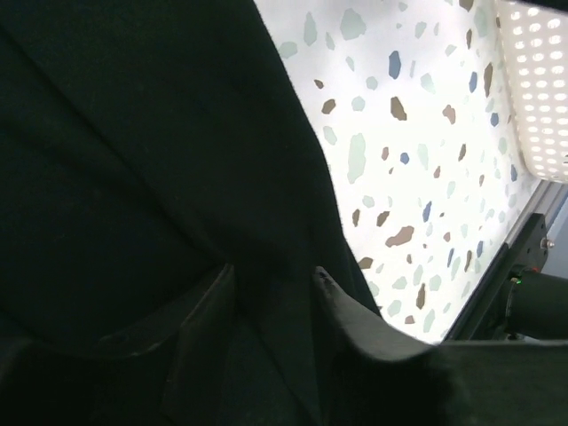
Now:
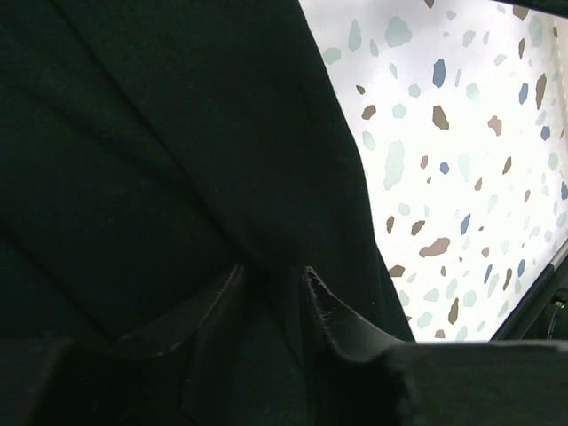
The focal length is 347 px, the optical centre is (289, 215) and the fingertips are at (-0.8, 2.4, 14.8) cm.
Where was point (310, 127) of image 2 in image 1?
[270, 125]
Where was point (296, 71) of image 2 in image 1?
[253, 67]
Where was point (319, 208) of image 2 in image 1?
[286, 207]
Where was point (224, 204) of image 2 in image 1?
[186, 211]
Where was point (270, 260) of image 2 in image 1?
[238, 264]
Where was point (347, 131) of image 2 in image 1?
[308, 127]
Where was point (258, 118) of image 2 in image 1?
[216, 118]
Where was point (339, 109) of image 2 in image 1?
[299, 105]
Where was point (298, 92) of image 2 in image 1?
[256, 89]
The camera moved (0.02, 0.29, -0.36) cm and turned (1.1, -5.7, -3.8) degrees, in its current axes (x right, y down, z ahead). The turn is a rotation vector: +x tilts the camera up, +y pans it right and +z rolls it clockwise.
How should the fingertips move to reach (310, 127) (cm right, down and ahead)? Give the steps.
Match in image 1: (270, 125)
Lens distortion: small
With the camera's turn undone = (270, 125) rotated by (-1.1, 5.7, 3.8) degrees = (310, 132)
Parallax in y = 132 - 127 = 5 px, too small to triangulate
Depth by eye ≈ 14.7 cm
Right of the camera = (x - centre x) × depth / focal length = (310 - 289) × 14.7 / 347 = 0.9 cm
Down from the camera = (y - centre y) × depth / focal length = (127 - 215) × 14.7 / 347 = -3.7 cm
Offset = (right, down, depth) - fingertips = (0.9, -3.7, 14.7) - (-0.8, 2.4, 14.8) = (1.7, -6.1, -0.1) cm
Would closing now pinch that exact spot? no
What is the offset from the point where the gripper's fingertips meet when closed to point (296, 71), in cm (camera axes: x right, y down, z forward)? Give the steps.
Match in image 1: (253, 67)
Lens distortion: small
With the camera's turn undone = (253, 67) rotated by (-1.1, 5.7, 3.8) degrees = (297, 74)
Parallax in y = 74 - 71 = 3 px, too small to triangulate
Depth by eye ≈ 13.9 cm
Right of the camera = (x - centre x) × depth / focal length = (296 - 289) × 13.9 / 347 = 0.3 cm
Down from the camera = (y - centre y) × depth / focal length = (71 - 215) × 13.9 / 347 = -5.8 cm
Offset = (right, down, depth) - fingertips = (0.3, -5.8, 13.9) - (-0.8, 2.4, 14.8) = (1.1, -8.2, -0.9) cm
Would closing now pinch that exact spot? no
